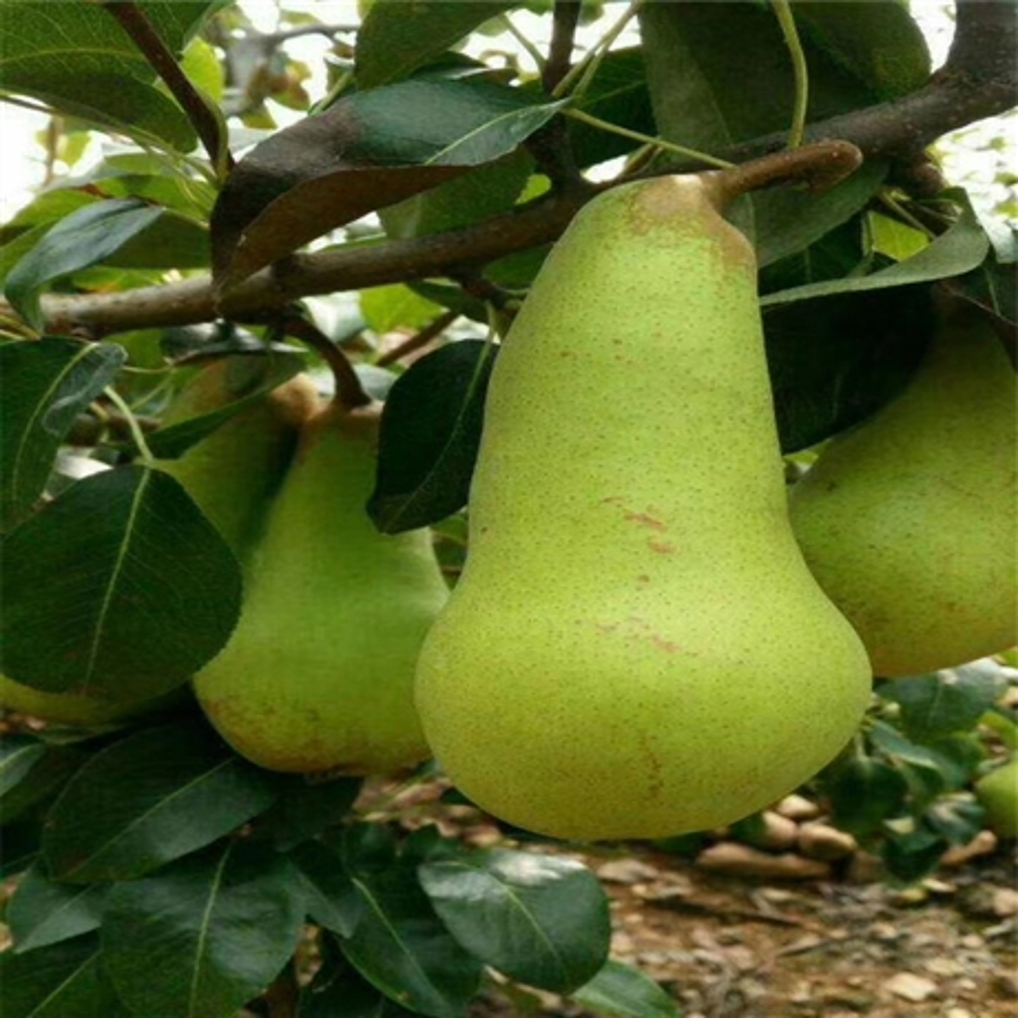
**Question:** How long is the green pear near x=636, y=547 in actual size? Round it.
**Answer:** About 12 centimeters

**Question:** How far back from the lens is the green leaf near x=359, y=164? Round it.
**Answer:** About 43 centimeters

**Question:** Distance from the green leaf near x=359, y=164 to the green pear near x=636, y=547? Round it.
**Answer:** About 9 centimeters

